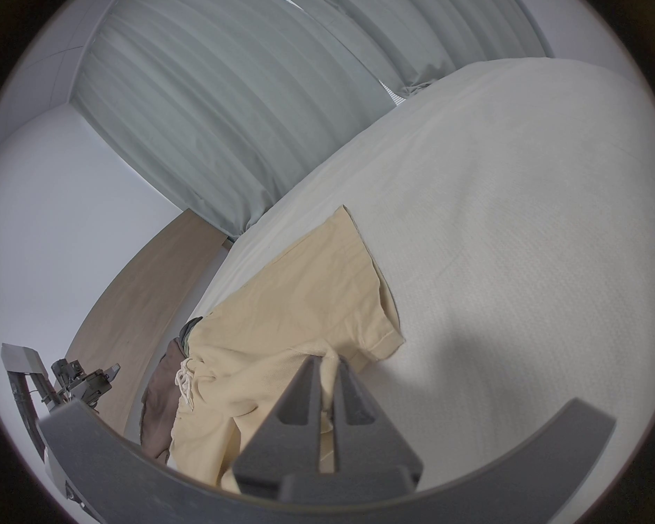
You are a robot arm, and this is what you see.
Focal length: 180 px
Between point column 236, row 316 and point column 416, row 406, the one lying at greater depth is point column 236, row 316.
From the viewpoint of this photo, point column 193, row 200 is 1104 millimetres away.
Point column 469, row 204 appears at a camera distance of 120 millimetres.
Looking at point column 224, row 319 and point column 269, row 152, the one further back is point column 269, row 152.
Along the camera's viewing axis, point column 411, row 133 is 315 millimetres out.
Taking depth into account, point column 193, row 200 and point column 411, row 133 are 1425 millimetres apart.
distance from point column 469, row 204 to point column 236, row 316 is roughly 343 millimetres
